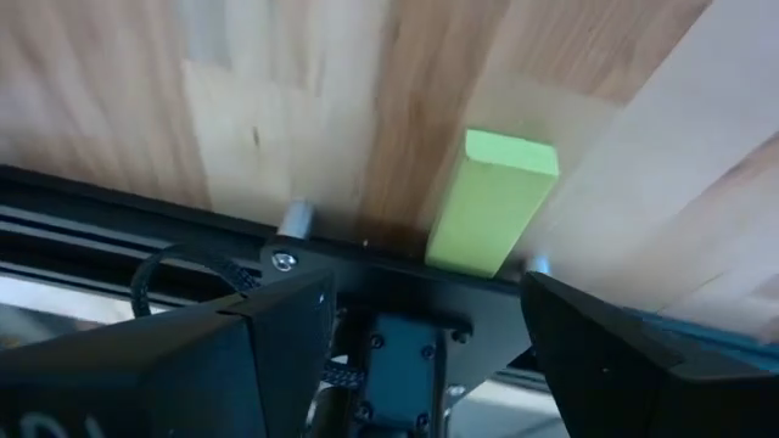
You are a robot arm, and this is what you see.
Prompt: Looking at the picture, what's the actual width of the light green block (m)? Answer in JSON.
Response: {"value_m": 0.031}

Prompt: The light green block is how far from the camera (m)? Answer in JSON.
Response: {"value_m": 0.131}

